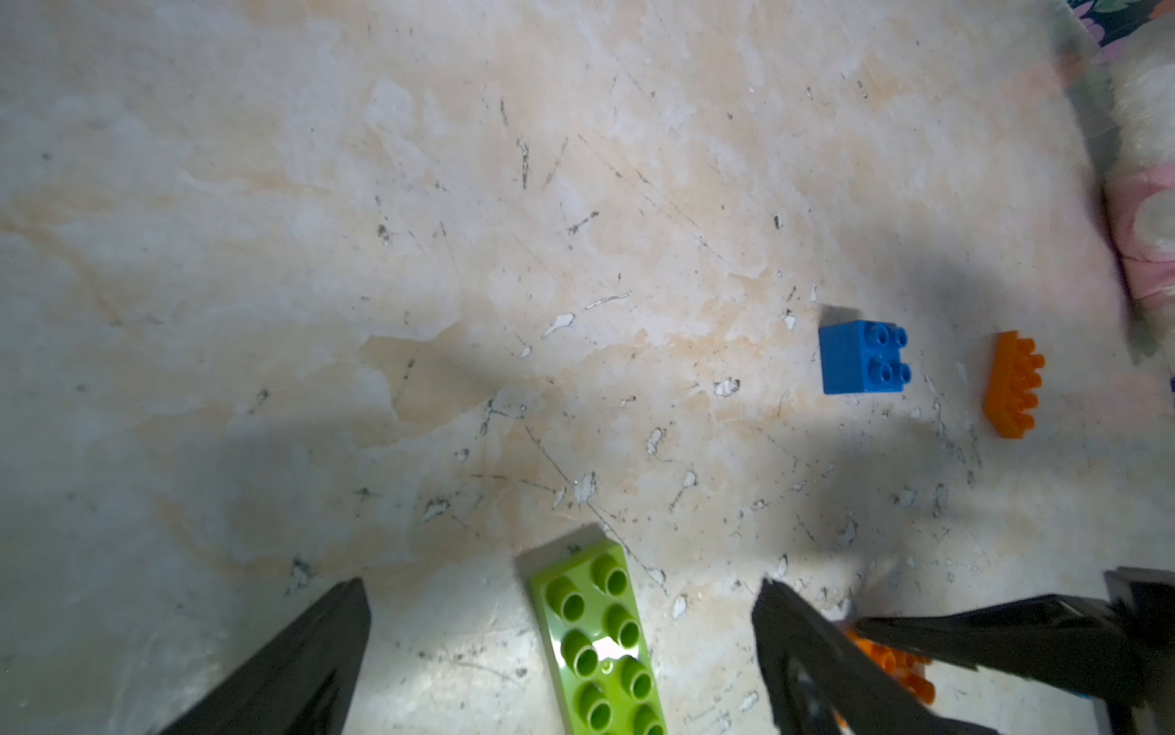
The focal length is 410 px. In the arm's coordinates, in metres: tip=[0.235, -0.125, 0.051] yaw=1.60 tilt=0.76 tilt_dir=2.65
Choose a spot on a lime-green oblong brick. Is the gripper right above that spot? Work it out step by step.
Lime-green oblong brick: at (593, 635)
Spot straight below the gripper: (511, 558)
Offset right in the picture ≈ 0.025 m
Offset up in the picture ≈ -0.022 m
Picture right, in the arm's axes = (cos(yaw), sin(yaw)) = (cos(1.60), sin(1.60)) = (-0.029, 1.000)
Picture up, in the arm's axes = (-sin(yaw), cos(yaw)) = (-1.000, -0.029)
Move = offset right × picture right + offset up × picture up = 0.025 × (-0.029, 1.000) + (-0.022) × (-1.000, -0.029) = (0.021, 0.026) m
Goal = tip + move = (0.235, -0.125) + (0.021, 0.026) = (0.256, -0.099) m
Distance to move = √(0.021² + 0.026²) = 0.033 m
Lined up (within 0.02 m)? 0.033 ≥ 0.02, so no
